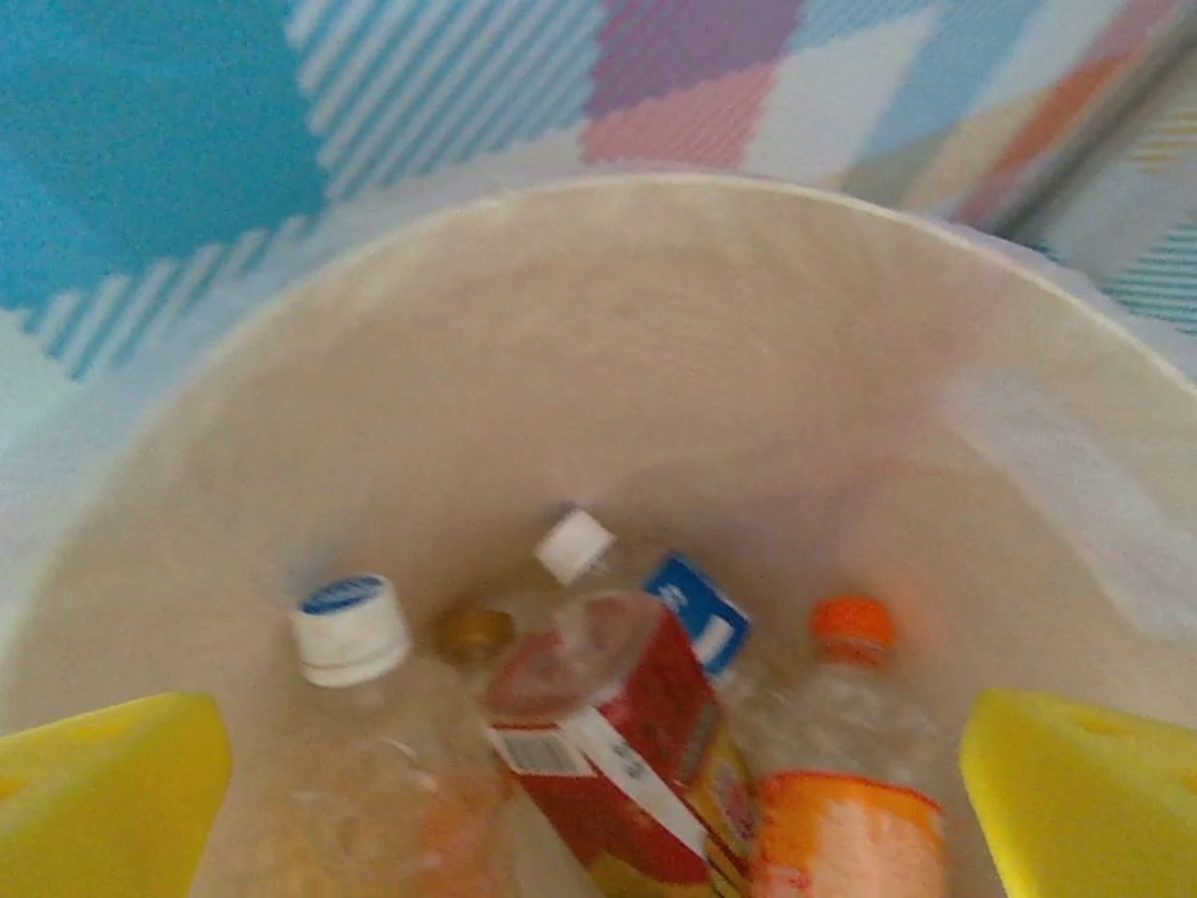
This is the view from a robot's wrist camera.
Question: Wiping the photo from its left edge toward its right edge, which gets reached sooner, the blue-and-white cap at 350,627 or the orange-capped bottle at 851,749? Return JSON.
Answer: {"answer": "the blue-and-white cap"}

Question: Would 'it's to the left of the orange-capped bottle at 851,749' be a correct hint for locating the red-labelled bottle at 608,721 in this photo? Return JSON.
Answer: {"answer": "yes"}

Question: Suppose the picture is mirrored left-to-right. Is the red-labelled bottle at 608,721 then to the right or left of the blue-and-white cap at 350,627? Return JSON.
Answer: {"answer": "left"}

